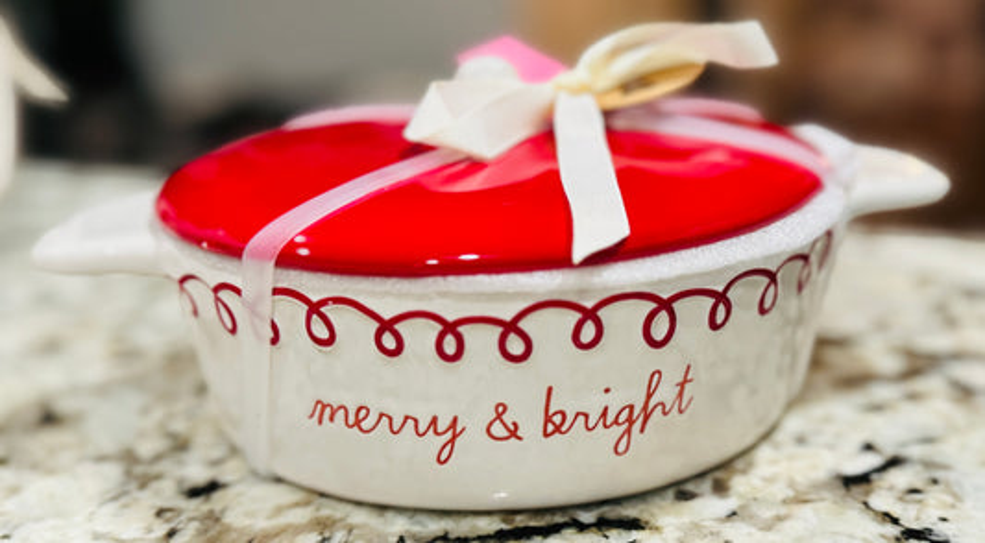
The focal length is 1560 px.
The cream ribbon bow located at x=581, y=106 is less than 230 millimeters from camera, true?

No

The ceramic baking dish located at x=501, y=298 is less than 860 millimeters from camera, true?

Yes

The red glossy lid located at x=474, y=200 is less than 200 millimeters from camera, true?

No

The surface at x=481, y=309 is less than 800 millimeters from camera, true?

Yes

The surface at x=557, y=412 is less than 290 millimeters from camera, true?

No

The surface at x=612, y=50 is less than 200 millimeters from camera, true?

No

